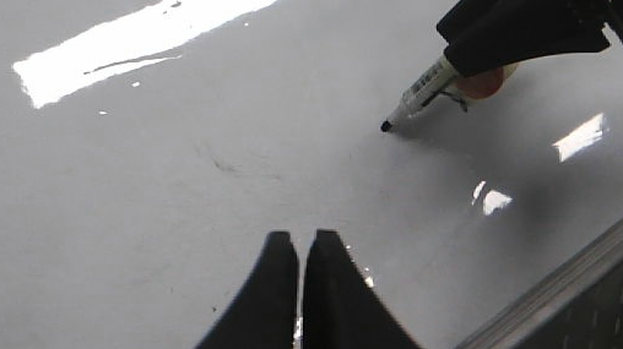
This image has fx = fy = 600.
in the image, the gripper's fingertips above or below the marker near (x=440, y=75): below
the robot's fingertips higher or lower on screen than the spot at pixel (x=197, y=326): higher
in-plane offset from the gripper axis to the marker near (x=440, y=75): right: 3.1 in, down: 1.2 in
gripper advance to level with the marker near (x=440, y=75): 8.5 in
